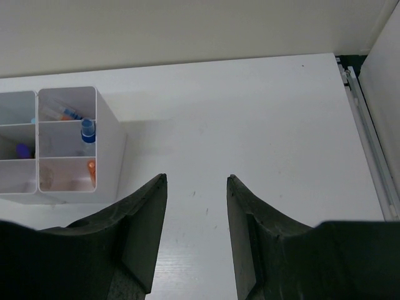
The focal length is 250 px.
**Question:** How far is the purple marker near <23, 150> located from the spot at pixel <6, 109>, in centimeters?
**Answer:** Around 9.7 cm, point to point.

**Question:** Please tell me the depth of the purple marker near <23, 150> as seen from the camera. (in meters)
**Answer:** I'd estimate 0.373 m.

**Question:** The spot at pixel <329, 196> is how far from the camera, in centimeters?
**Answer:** 38.6 cm, roughly.

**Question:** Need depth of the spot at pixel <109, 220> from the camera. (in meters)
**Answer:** Close to 0.078 m.

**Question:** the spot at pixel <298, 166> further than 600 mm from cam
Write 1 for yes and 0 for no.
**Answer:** 0

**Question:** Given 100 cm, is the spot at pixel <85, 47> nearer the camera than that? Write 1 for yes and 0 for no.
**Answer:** 1

